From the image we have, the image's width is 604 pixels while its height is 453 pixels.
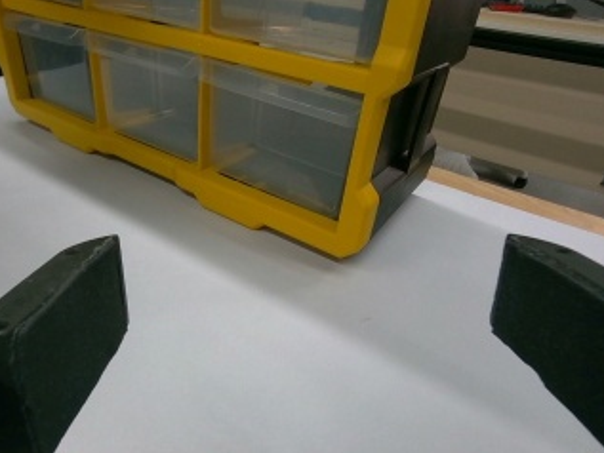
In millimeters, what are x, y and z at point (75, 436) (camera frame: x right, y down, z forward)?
(-87, 81, 152)

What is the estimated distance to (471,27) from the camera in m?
0.289

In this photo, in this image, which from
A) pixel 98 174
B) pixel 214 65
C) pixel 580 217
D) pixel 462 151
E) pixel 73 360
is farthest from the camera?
pixel 462 151

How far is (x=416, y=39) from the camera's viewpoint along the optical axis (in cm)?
20.0

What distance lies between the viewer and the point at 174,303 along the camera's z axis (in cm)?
22.0

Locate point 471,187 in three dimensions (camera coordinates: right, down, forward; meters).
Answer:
(0.175, -0.041, 0.442)

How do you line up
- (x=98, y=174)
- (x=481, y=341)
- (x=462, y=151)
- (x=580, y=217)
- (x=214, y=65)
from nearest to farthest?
(x=481, y=341) → (x=214, y=65) → (x=98, y=174) → (x=580, y=217) → (x=462, y=151)

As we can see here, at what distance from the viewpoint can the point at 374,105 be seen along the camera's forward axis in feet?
0.705

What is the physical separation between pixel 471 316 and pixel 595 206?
4.080 feet

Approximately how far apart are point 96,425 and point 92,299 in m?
0.112

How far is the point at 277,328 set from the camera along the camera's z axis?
216 mm

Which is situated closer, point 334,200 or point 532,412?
point 532,412

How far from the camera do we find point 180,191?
0.325 metres

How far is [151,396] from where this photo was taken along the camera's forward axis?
6.73 inches

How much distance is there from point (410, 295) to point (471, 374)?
0.188 feet

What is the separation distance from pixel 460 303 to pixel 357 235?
7.4 centimetres

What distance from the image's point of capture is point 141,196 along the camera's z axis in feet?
1.016

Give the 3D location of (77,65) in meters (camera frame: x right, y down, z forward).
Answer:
(-0.195, -0.140, 0.344)

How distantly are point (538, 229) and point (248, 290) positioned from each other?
248 mm

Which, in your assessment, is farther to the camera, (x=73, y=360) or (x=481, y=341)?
(x=481, y=341)

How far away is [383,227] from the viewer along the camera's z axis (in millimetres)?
318

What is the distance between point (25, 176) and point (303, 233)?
0.231 m

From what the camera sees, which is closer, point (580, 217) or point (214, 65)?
point (214, 65)
